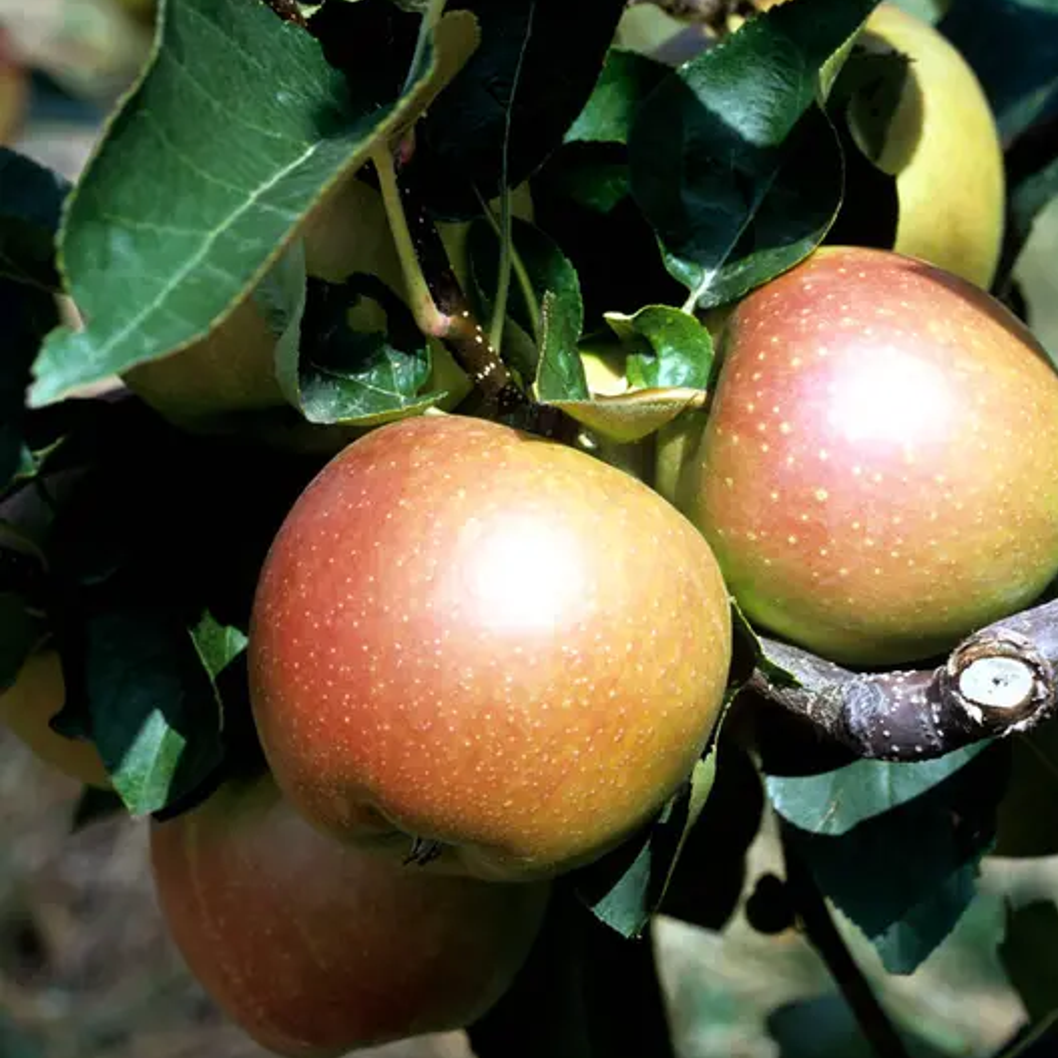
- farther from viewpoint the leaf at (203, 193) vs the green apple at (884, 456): green apple
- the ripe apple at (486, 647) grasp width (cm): 7.6
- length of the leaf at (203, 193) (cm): 8.1
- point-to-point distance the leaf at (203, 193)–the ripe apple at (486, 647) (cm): 8.5
